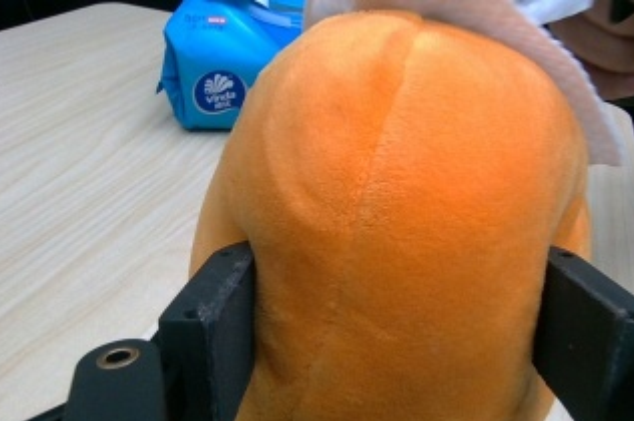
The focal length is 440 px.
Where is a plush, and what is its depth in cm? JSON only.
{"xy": [398, 261], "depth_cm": 7.1}
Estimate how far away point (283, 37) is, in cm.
28.5
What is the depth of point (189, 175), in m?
0.273
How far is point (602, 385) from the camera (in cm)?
7.0
